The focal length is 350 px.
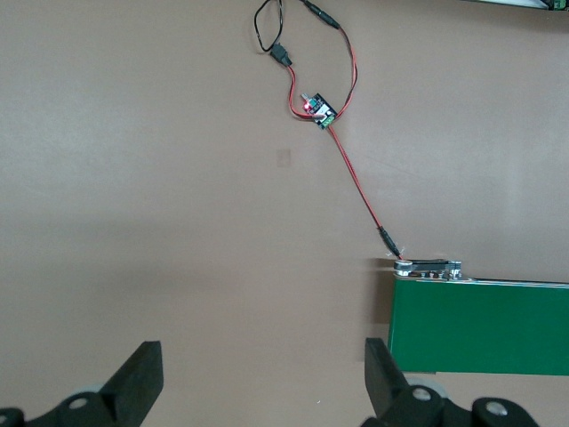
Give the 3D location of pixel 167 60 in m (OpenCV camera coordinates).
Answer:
(-0.190, -0.249, 0.542)

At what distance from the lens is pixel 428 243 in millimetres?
600

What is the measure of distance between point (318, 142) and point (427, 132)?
185mm

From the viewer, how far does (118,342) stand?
585 mm

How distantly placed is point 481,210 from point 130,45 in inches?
25.33

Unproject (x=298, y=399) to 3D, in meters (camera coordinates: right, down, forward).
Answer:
(0.020, 0.328, 0.616)

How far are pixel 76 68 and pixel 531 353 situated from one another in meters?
0.859

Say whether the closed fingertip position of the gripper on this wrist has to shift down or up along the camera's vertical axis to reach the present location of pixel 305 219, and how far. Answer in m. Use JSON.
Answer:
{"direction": "up", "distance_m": 0.059}

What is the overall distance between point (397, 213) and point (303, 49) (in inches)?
12.29

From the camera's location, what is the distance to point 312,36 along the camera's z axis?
0.552m

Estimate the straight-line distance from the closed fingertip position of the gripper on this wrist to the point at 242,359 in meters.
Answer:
0.481

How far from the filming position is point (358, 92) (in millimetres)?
565

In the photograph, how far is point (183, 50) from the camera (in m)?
0.542

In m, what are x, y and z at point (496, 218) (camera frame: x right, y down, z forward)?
(0.368, 0.002, 0.602)

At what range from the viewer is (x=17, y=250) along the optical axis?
0.558 meters

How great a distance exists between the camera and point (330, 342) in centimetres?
60.9

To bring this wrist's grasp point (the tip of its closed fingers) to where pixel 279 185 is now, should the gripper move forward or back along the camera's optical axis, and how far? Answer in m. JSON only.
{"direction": "forward", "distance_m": 0.410}

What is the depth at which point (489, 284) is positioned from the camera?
1.778 ft

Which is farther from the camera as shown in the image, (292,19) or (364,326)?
(364,326)

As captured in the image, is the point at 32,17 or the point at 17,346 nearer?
the point at 32,17

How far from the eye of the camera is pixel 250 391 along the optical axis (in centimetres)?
60.9

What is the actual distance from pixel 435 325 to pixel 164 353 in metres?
0.453

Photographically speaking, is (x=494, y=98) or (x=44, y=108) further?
(x=494, y=98)

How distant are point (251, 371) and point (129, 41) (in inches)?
22.91

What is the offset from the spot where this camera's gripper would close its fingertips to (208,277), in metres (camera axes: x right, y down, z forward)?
(-0.123, 0.039, 0.418)
